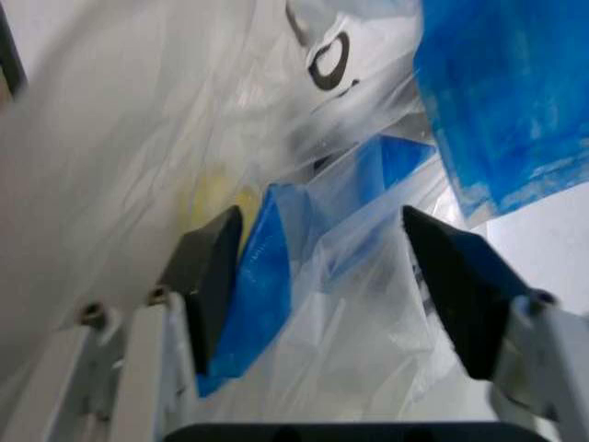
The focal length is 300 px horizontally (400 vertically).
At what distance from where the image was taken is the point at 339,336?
0.854ft

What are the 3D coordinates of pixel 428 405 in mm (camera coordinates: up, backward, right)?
(-129, -282, 129)

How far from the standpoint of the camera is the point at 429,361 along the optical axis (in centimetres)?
25.0

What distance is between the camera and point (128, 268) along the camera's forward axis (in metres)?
0.345

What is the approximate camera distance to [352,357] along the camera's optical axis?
0.854 feet

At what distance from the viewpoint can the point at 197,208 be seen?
0.311 metres

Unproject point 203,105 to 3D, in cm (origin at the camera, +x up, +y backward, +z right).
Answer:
(9.0, -29.9, -8.9)

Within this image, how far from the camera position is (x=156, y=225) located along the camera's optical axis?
33.4 centimetres

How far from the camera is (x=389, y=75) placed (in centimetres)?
25.4

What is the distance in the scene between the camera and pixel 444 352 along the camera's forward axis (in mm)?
248

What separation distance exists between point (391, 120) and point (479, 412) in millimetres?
209

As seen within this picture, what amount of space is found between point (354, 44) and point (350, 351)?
0.219 m

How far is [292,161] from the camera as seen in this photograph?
0.278 m

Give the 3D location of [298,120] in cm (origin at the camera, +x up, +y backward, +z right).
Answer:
(7.5, -28.7, 0.6)

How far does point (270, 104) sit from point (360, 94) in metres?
0.098

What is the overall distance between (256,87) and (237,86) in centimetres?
2.2

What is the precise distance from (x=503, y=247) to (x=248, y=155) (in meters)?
0.243

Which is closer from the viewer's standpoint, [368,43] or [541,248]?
[541,248]

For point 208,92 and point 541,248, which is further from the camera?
point 208,92

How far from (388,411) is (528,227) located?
0.165 m
